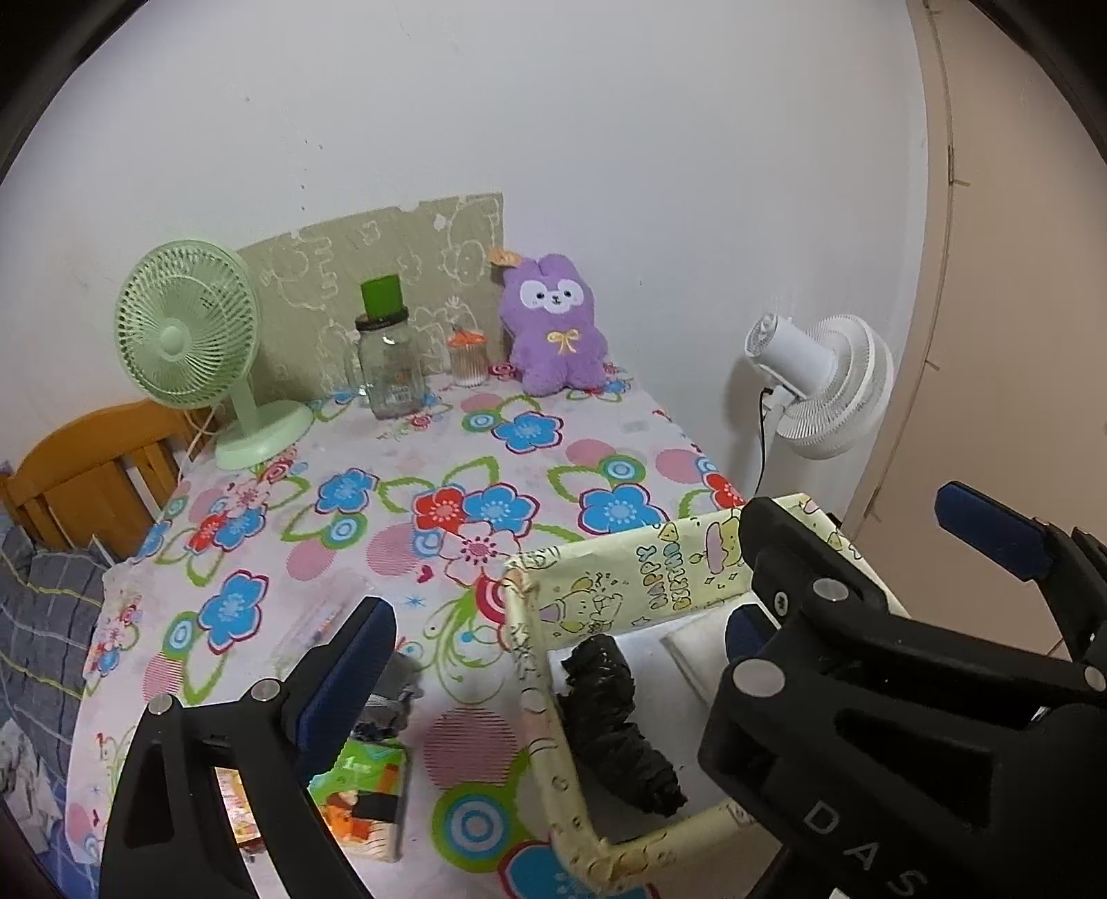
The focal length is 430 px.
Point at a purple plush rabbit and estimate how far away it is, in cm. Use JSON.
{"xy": [553, 324], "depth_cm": 54.4}
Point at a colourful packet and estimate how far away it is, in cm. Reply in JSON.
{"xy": [360, 794], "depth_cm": 16.3}
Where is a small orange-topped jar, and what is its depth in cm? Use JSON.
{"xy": [467, 356], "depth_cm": 57.9}
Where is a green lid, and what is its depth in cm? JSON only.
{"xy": [382, 297], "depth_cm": 45.5}
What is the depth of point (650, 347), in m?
0.73
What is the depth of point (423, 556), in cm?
34.2
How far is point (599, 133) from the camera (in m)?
0.49
